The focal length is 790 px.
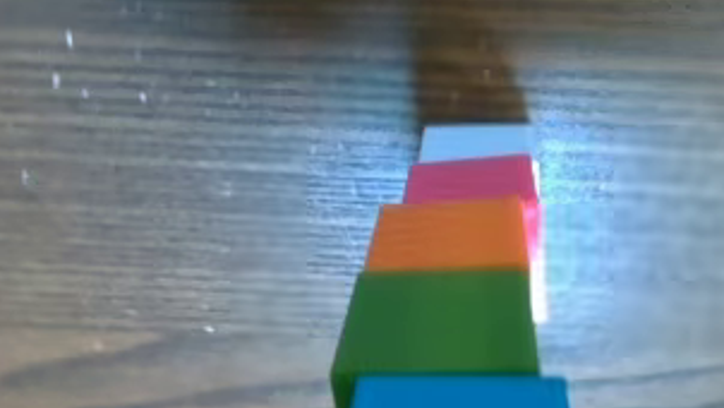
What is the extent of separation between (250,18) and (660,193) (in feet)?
0.354

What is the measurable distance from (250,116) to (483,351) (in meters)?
0.116

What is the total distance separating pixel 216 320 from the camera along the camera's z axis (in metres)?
0.222

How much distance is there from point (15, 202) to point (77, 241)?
0.018m

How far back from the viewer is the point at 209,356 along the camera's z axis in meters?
0.227

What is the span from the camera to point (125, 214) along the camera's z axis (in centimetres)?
21.3

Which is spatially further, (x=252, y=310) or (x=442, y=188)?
(x=252, y=310)

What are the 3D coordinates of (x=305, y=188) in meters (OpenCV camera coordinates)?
(-0.014, -0.004, 0.204)

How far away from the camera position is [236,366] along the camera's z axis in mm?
227

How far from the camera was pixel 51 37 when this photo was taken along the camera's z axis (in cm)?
19.7

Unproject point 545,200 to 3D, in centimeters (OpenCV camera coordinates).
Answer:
(4.7, -0.1, 19.7)

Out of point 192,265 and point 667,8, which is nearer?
point 667,8

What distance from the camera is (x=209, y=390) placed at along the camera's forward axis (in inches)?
9.11

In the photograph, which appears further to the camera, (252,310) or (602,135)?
(252,310)

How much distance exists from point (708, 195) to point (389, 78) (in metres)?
0.085

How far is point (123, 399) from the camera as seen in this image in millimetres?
237

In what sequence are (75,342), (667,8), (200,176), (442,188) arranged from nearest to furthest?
(442,188), (667,8), (200,176), (75,342)

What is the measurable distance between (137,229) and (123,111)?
1.24 inches

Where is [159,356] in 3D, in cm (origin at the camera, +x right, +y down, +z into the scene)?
(-5.7, 4.4, 22.9)

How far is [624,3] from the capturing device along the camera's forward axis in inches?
6.94

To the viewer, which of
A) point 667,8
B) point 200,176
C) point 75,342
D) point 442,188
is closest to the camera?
point 442,188

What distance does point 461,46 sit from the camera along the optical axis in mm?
185

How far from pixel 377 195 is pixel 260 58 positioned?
43 mm
